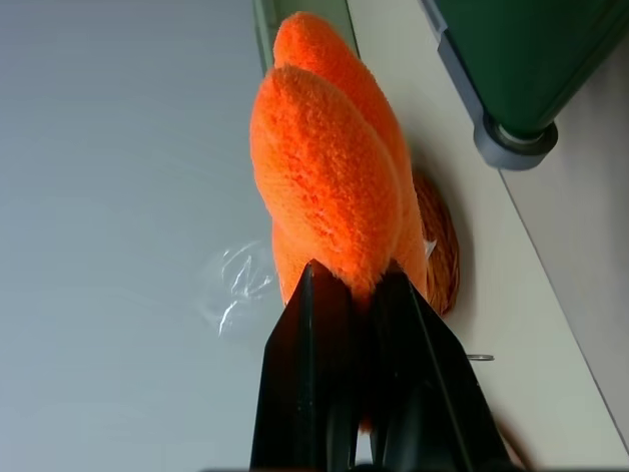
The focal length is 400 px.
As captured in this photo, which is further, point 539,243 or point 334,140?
point 539,243

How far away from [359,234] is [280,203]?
1.6 cm

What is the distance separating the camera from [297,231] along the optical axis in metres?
0.075

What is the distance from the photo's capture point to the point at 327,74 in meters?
0.096

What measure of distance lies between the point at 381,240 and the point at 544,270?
259mm

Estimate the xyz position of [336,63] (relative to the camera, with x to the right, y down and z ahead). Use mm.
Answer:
(5, -43, 98)

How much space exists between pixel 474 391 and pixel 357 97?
7.3 cm

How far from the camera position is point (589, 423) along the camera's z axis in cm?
25.9

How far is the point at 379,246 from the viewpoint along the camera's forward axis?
72mm

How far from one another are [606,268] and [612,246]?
15 millimetres

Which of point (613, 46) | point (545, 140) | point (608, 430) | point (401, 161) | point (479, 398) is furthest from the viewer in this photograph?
point (608, 430)

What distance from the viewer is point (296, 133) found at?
2.74 inches

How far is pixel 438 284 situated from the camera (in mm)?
378

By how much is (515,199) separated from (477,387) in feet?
0.902

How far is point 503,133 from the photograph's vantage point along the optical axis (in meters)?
0.199

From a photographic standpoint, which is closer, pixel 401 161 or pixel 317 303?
pixel 317 303

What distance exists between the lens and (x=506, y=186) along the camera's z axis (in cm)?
31.0

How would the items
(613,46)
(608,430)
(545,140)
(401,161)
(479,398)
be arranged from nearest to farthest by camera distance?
(479,398), (401,161), (613,46), (545,140), (608,430)

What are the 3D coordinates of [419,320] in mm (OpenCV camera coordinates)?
(17, 14, 66)

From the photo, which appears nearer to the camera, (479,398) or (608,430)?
(479,398)

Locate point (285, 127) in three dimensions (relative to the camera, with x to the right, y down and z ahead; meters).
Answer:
(-0.005, -0.019, 0.070)

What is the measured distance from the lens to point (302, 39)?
0.094 metres

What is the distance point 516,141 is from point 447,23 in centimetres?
9.1
